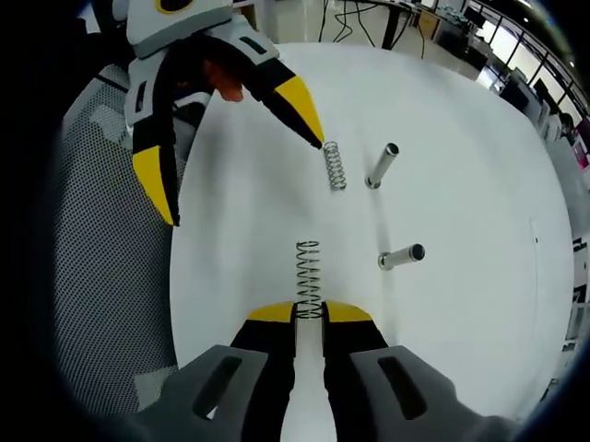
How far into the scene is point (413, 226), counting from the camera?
roughly 17.7 cm
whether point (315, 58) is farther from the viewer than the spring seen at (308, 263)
yes
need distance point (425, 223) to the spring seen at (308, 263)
roughly 12.9 cm
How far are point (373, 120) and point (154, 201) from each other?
roughly 25.5 cm
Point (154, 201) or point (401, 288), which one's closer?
point (154, 201)
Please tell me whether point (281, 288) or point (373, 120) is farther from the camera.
point (373, 120)
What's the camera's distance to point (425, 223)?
roughly 17.7 cm
